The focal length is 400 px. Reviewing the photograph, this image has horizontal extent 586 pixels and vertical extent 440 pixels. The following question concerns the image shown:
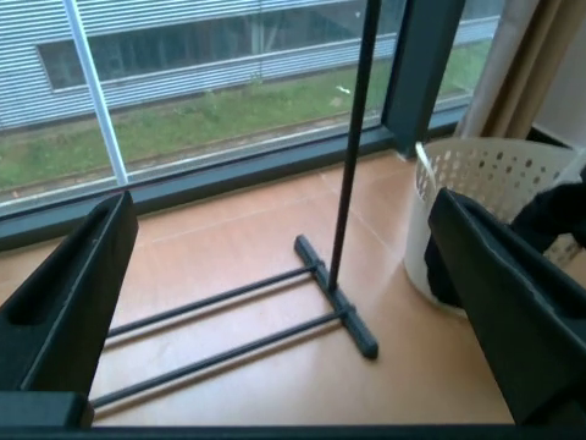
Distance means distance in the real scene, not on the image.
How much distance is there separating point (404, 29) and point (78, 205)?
3.710 feet

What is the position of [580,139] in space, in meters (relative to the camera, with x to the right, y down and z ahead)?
(0.926, -0.259, 1.377)

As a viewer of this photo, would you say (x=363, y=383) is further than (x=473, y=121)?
No

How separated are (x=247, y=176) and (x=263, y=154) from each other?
117mm

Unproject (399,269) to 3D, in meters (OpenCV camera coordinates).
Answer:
(0.279, 0.130, 1.085)

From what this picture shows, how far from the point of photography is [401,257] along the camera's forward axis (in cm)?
112.3

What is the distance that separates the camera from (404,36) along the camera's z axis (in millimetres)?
1297

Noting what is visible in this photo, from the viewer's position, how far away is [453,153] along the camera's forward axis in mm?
1068

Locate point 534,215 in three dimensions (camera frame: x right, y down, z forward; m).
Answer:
(0.464, -0.009, 0.815)

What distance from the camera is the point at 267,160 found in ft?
4.30

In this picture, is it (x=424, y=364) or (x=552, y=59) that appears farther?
(x=552, y=59)

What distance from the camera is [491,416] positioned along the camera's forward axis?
0.82 meters

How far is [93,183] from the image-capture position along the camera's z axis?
113.5cm

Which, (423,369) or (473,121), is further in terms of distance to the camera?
(473,121)

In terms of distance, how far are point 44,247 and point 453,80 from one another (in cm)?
148.3

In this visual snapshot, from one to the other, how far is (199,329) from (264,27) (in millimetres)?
845

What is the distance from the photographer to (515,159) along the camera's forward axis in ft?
3.49

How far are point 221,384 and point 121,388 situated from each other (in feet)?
0.67

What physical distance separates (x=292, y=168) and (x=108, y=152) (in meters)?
0.57

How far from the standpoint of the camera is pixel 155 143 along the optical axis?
1.18 meters

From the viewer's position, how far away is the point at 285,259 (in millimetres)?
1078
